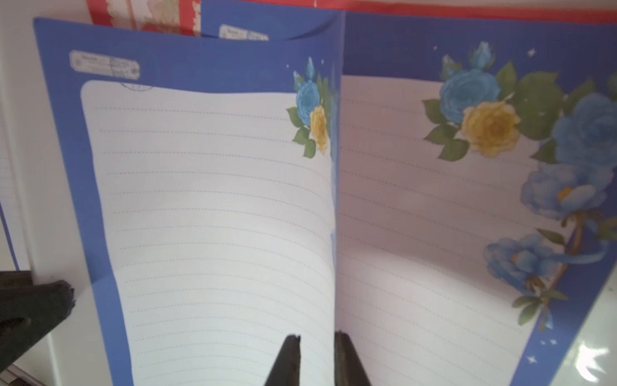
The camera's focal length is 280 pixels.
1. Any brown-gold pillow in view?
No
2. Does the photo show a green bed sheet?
No
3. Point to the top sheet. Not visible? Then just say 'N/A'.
[215, 201]
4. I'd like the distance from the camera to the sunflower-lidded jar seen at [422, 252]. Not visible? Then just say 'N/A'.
N/A
